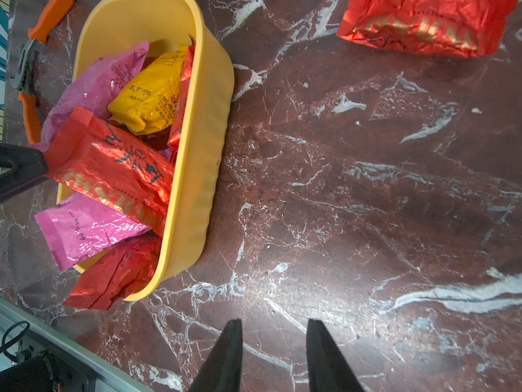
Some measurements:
Do you need to move left to be aligned with the red tea bag located at (99,160)?
=> Yes
If the gripper moves 3 inches in the direction it points, is it still short of the red tea bag located at (99,160), or not?
=> Yes
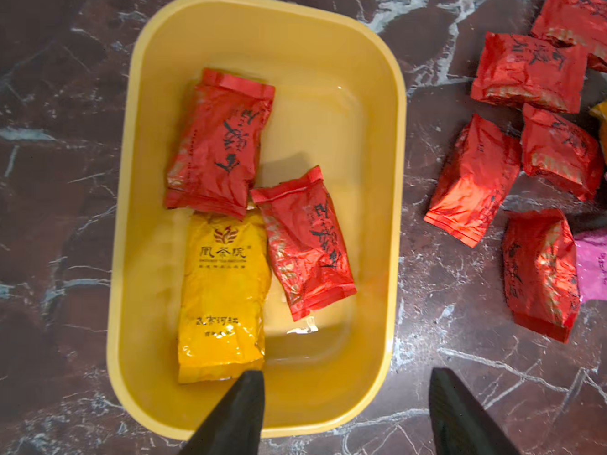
Do you need to move left to be aligned with the red sachet located at (211,176)?
=> Yes
If the gripper moves 1.9 inches in the direction it points, is it still short of the yellow tea bag located at (226,282), or not?
=> Yes
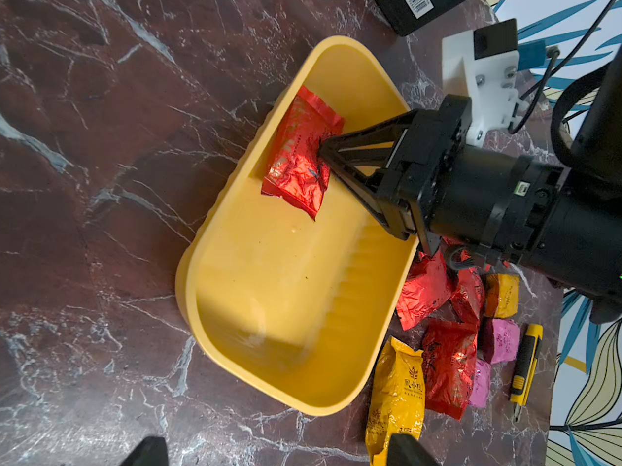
Do you need to move left to be aligned with the red sachet located at (298,174)?
=> No
If the gripper moves 3 inches in the direction it points, is it still short of the red sachet located at (298,174), or not?
=> Yes
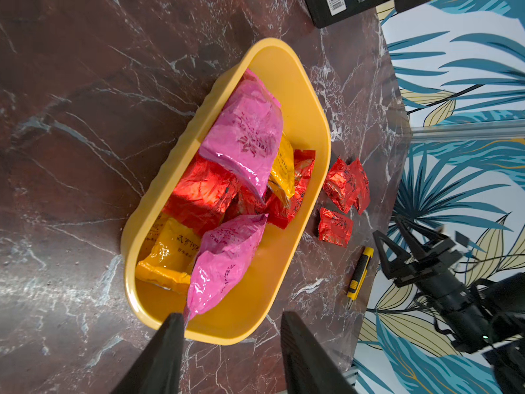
Do you need to move left to be aligned with the red tea bag located at (336,225)?
=> No
If the gripper moves 22 inches in the direction it points, is it still short of the red tea bag located at (336,225), or not?
=> No
